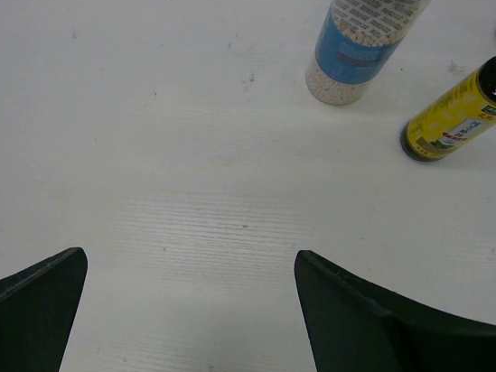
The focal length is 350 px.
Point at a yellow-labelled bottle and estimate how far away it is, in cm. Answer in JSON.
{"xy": [450, 121], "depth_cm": 25.2}
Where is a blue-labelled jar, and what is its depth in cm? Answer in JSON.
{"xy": [356, 48], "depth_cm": 25.0}
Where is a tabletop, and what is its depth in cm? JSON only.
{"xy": [188, 129], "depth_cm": 33.4}
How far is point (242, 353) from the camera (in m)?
0.29
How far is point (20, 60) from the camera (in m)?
0.36
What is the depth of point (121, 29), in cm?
36.0
